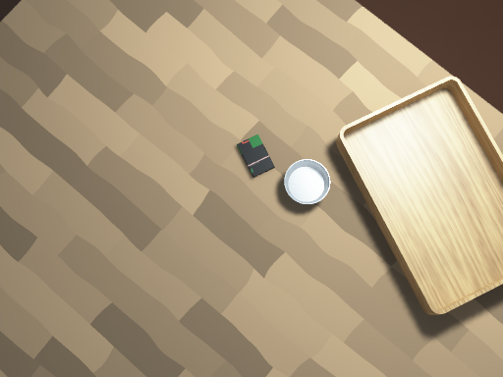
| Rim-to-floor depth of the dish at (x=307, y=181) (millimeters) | 19 |
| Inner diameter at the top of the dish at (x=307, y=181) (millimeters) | 65 |
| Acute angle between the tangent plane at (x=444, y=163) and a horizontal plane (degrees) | 0 |
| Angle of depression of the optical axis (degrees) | 79 |
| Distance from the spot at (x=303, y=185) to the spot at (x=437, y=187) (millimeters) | 201 |
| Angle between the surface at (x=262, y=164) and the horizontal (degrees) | 1 |
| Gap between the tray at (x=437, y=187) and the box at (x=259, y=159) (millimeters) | 100 |
